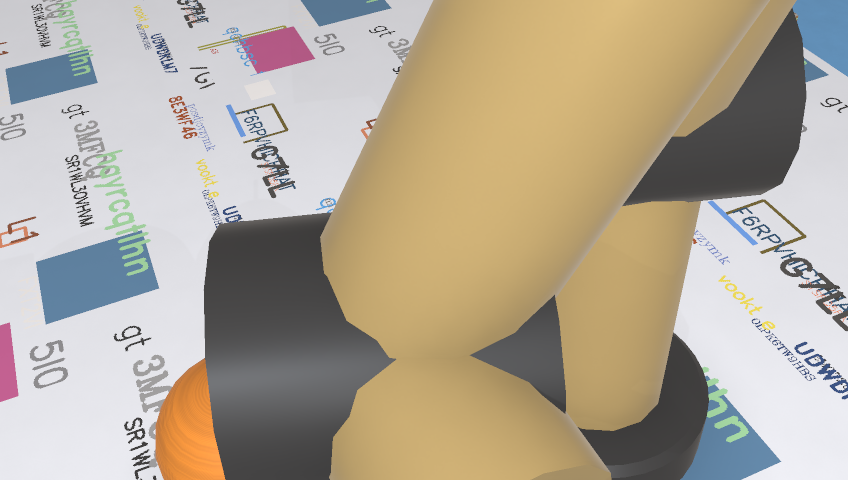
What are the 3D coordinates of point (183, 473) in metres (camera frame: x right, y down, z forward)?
(-0.104, 0.101, 0.386)

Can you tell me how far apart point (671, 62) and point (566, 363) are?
235 millimetres

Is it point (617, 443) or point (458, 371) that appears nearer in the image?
point (458, 371)

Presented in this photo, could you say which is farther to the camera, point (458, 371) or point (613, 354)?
point (613, 354)

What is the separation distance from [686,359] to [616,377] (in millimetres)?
72

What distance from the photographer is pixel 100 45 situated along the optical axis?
2.525 ft

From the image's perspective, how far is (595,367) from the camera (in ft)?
1.269

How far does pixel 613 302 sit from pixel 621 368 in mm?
42

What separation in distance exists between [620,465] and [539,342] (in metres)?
0.200

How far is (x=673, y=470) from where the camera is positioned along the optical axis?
416 mm

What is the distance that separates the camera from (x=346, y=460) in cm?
22.4

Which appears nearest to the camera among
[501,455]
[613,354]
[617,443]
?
[501,455]

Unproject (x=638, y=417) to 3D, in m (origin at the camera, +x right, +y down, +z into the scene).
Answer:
(0.100, 0.083, 0.416)

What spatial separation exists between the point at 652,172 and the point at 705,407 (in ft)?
0.566

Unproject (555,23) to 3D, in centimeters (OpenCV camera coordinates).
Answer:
(2.5, -4.2, 17.3)

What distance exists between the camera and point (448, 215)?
0.201 metres

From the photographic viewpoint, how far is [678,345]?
0.452 meters

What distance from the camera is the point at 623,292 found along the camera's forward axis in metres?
0.354

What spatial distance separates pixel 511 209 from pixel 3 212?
51.4 centimetres

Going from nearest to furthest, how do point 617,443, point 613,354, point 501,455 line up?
point 501,455 → point 613,354 → point 617,443

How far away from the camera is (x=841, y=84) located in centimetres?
67.4

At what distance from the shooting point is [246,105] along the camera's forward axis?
69.1 centimetres

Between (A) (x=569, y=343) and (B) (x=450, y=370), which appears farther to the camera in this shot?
(A) (x=569, y=343)
